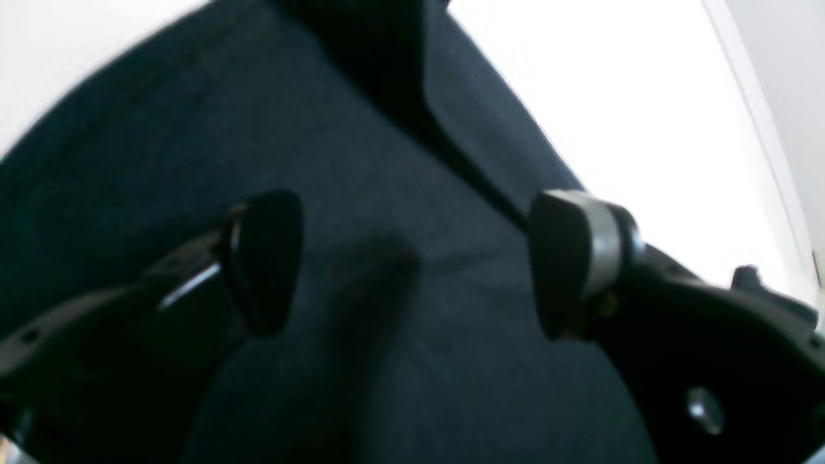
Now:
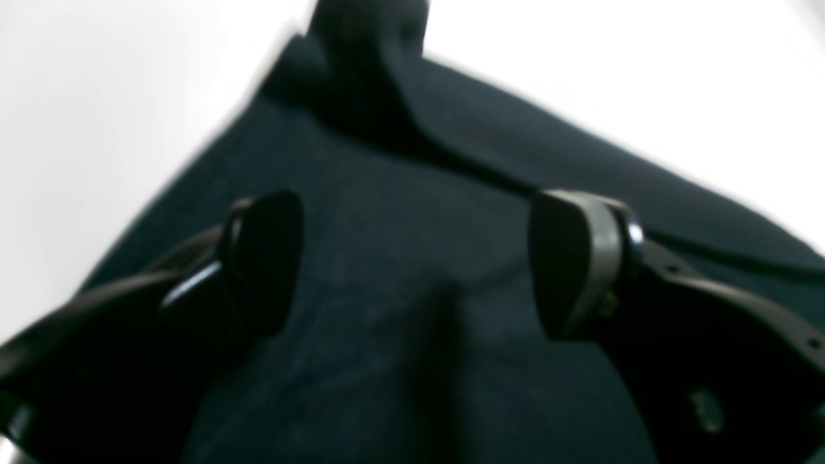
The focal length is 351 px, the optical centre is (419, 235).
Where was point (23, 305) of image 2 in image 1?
out of view
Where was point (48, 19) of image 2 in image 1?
out of view
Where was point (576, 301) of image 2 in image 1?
on the gripper
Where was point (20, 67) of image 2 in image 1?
out of view
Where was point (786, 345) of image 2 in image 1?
on the gripper
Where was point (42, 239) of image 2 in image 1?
out of view
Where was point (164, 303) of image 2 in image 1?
on the gripper
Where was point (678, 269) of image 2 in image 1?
on the gripper
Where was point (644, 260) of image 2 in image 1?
on the gripper
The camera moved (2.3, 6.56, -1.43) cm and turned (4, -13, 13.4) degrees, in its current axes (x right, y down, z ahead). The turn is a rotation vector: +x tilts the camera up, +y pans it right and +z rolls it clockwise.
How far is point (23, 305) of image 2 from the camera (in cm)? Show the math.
Match in image 1: out of view, so can't triangulate
Depth by eye ≈ 12.4 cm
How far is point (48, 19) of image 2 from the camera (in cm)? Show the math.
Match in image 1: out of view, so can't triangulate
Depth by eye ≈ 15.0 cm
